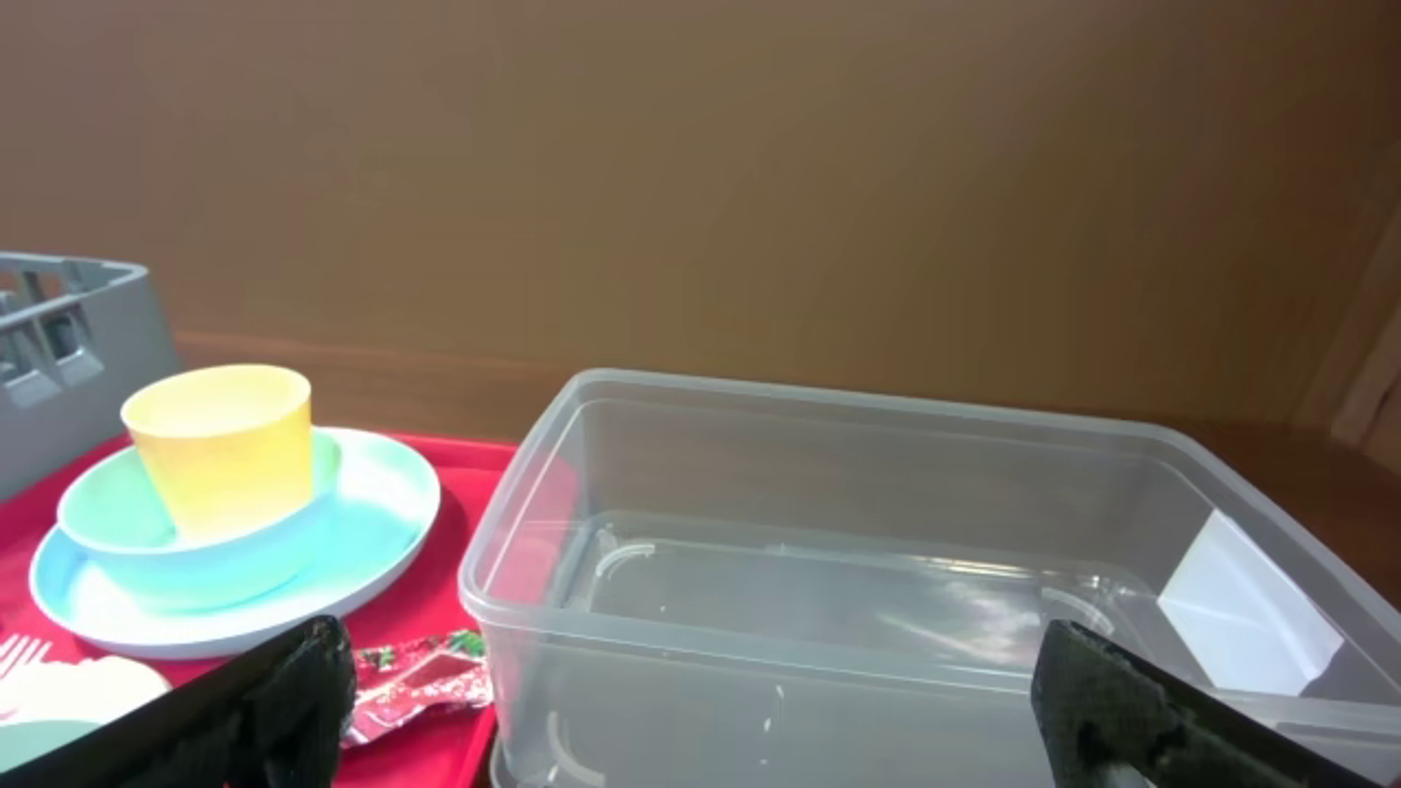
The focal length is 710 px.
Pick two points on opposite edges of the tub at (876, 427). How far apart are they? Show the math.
Real span ≈ 32.3 cm
Edge pixels: (458, 578), (1360, 578)
Span in pixels = 1360 − 458 = 902 px
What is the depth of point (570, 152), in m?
0.556
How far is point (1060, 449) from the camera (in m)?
0.354
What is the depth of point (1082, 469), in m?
0.358
